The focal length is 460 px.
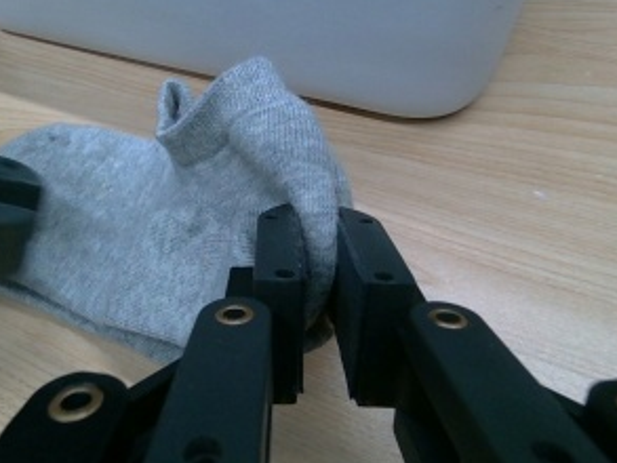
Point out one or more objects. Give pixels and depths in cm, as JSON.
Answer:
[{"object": "sock", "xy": [150, 213], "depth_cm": 14.1}]

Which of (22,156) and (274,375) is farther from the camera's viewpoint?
(22,156)

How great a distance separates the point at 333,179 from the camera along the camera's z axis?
0.11 metres

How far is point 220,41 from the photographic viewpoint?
192 millimetres

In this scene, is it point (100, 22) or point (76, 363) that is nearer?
point (76, 363)

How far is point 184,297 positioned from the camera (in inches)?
4.20

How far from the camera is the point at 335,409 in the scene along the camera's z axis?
12.2cm

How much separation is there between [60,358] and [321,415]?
3.17 inches

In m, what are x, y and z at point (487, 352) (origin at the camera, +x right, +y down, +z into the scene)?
(0.024, 0.016, 0.064)

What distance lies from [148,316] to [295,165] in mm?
50

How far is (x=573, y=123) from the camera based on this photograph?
183 millimetres

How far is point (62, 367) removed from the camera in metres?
0.13

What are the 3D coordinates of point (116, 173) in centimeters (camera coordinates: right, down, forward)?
(-6.6, -2.0, 15.2)

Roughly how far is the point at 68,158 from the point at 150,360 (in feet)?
0.27

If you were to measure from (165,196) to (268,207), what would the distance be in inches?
1.96

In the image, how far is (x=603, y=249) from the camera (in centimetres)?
14.8

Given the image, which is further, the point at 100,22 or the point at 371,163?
the point at 100,22

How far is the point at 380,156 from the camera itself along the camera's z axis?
178 millimetres
